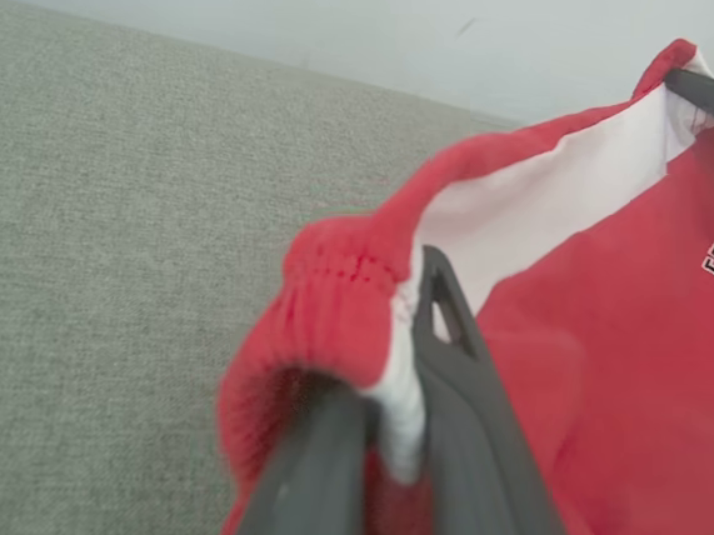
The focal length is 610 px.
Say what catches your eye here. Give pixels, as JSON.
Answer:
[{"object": "waistband", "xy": [354, 300]}]

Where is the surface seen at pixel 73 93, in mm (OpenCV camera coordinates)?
(-111, -69, 242)

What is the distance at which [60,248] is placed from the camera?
0.597 ft

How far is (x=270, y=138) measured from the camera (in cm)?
26.8

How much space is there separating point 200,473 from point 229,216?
0.320ft

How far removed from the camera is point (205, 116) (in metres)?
0.261

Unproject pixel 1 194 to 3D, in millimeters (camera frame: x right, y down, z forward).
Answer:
(-108, -22, 190)

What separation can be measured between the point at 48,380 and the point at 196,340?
0.127 feet

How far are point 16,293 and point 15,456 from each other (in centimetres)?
4.8

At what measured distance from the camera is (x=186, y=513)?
0.466 feet

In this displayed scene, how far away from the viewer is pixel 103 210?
0.199 metres

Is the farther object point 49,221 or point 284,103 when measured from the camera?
point 284,103

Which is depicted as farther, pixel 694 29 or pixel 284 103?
pixel 694 29

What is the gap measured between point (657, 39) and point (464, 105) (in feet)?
0.607

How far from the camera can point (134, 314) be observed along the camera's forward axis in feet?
0.572

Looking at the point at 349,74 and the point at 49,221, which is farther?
the point at 349,74

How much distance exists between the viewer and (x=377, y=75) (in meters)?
0.513

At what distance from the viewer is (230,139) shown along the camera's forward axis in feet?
0.840
